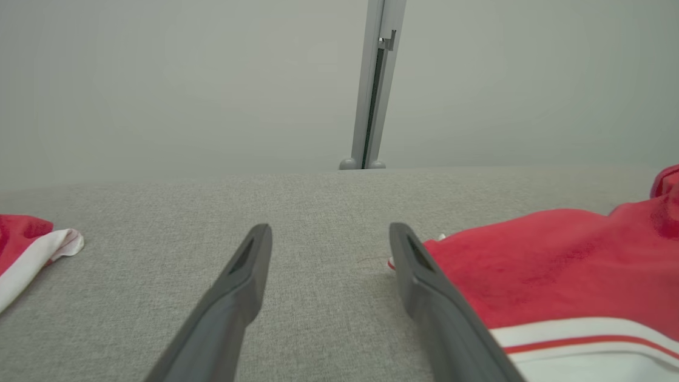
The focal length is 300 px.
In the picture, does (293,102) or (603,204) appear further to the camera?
(293,102)

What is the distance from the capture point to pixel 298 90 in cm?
60.5

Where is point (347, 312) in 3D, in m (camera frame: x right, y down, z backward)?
(0.005, 0.075, -0.179)

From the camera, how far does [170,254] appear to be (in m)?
0.214

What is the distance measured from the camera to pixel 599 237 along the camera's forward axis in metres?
0.188

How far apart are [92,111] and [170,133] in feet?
0.450

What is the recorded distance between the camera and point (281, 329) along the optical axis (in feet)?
0.544

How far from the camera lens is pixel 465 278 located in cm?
16.2

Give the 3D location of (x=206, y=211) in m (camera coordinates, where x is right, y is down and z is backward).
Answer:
(-0.121, 0.019, -0.267)

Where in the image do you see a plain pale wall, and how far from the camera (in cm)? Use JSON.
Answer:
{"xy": [131, 70], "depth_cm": 52.7}

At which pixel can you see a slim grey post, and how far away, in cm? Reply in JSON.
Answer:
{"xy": [375, 70], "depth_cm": 62.5}

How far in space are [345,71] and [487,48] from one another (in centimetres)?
29.6

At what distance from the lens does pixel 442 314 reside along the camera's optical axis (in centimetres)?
6.9

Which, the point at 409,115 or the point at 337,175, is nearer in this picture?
the point at 337,175

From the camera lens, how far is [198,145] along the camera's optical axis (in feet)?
2.032

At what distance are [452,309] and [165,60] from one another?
2.060 feet

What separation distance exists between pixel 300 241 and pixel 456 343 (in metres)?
0.183

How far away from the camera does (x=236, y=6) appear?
0.515 m

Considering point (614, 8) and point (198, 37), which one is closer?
point (198, 37)
